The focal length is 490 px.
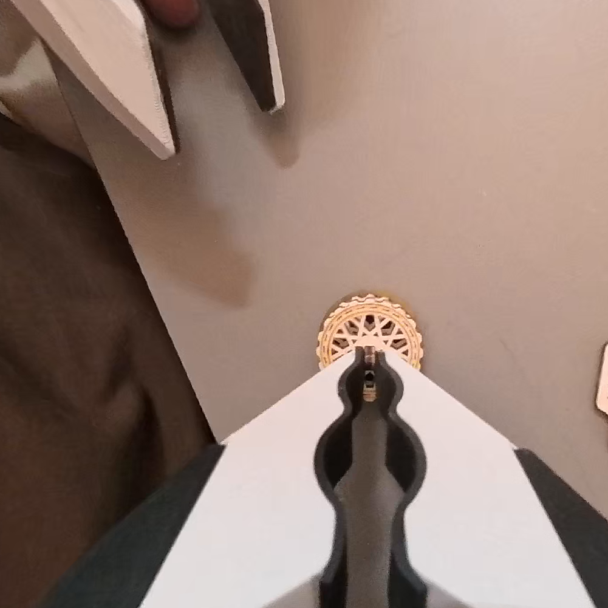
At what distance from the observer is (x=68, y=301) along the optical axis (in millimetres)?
213

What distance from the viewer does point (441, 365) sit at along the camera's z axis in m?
0.16

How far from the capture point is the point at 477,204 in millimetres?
154

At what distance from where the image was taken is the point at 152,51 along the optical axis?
127 millimetres

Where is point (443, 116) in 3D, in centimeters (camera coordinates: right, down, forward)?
(4.4, -5.4, 15.7)

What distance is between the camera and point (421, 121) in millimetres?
159

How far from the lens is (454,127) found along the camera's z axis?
15.6 centimetres

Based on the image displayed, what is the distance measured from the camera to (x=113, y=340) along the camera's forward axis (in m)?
0.21

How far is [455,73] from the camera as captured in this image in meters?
0.15

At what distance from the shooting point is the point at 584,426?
144 millimetres

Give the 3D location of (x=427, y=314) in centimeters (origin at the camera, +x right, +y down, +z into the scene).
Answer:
(4.2, 0.5, 16.0)

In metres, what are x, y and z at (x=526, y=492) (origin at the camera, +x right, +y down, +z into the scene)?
(0.039, 0.033, 0.075)

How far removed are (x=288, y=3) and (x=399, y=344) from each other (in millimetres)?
108
